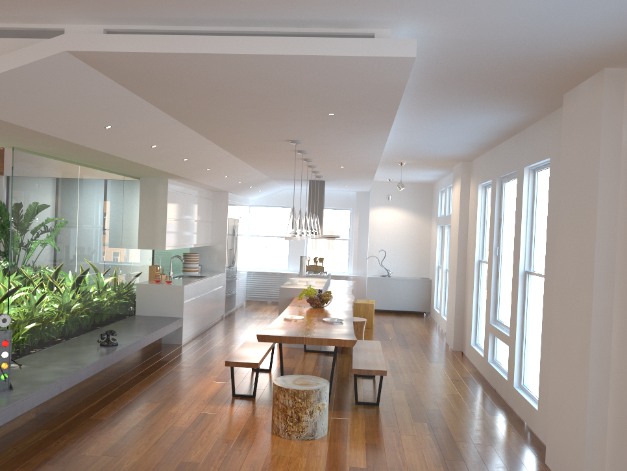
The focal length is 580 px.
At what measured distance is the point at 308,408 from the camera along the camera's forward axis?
449 cm

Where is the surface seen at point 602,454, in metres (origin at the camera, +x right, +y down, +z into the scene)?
(1.78, 1.35, 3.54)

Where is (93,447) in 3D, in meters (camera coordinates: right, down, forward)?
(-1.61, 1.54, 4.18)

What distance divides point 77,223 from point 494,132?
4477 millimetres

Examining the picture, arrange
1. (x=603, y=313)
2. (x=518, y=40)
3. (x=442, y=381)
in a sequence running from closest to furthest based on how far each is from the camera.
(x=518, y=40) < (x=603, y=313) < (x=442, y=381)

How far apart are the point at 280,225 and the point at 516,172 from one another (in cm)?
763

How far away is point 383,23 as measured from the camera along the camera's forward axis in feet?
9.59

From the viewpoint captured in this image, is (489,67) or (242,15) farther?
(489,67)

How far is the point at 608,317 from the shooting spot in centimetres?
353

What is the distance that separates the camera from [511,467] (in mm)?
4136

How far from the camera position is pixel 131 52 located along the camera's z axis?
9.78 feet

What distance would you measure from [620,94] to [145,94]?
305 cm

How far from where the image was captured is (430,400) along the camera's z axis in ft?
18.8

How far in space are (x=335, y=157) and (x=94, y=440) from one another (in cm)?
407

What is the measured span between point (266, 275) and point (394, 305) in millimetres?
3002

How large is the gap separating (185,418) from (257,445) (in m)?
0.87

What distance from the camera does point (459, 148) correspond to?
6.99 meters

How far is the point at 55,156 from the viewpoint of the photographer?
18.7 ft

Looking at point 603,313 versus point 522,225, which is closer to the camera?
point 603,313

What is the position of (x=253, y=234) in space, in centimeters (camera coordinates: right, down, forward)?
(-137, -1, 1310)

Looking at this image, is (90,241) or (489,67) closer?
(489,67)

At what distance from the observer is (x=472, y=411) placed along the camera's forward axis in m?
5.42

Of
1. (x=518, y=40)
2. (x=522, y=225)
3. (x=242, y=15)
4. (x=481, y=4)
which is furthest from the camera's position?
(x=522, y=225)
